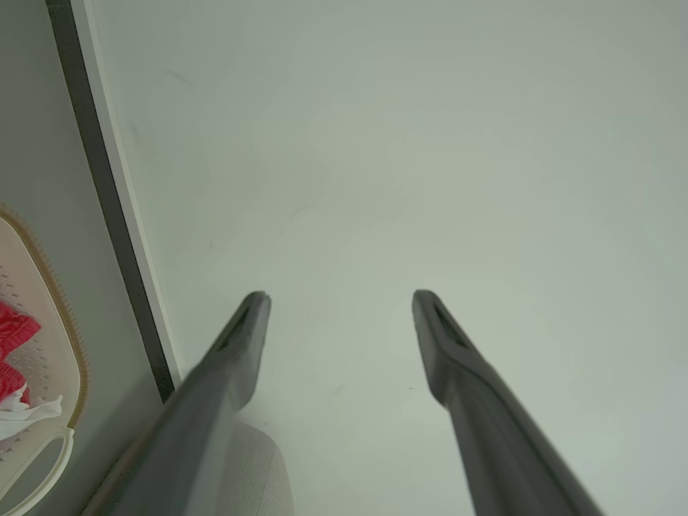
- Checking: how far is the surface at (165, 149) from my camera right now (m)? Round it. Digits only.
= 0.58
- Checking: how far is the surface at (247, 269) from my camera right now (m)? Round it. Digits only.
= 0.67
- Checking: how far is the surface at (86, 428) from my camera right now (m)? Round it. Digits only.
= 0.59
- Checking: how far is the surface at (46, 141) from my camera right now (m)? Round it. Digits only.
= 0.51
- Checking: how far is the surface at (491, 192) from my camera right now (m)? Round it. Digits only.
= 0.58
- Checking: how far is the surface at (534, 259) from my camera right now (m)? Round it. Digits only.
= 0.63
